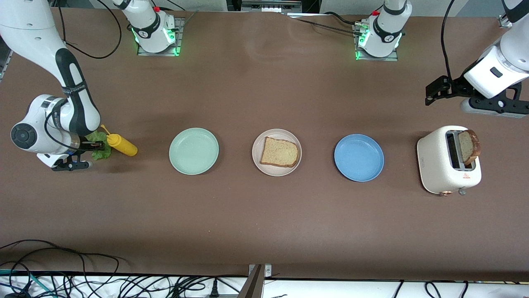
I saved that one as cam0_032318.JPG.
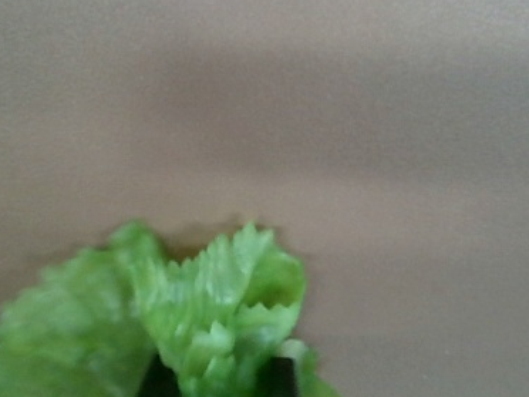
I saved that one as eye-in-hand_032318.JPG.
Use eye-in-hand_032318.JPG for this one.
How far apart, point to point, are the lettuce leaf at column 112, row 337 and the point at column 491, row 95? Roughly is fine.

12 cm

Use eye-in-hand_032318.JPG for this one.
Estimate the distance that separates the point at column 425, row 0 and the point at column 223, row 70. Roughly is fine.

5 cm

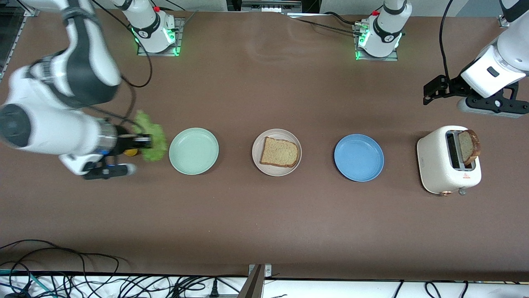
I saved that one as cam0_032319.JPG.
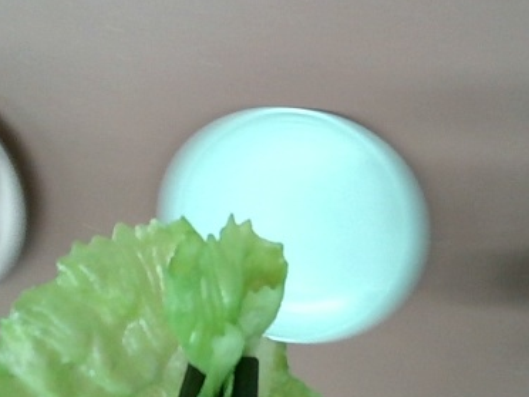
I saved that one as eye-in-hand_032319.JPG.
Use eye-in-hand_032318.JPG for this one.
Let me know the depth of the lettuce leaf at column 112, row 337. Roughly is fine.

14 cm

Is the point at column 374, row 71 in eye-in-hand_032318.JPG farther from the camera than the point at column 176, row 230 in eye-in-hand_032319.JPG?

No

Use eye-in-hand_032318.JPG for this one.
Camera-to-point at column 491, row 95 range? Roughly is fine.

14 cm

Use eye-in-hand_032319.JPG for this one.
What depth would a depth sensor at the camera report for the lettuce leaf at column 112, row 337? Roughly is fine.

16 cm

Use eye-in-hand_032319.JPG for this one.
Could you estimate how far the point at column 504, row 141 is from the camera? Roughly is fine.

40 cm

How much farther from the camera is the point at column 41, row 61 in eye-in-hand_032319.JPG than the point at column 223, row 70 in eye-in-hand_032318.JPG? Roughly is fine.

31 cm

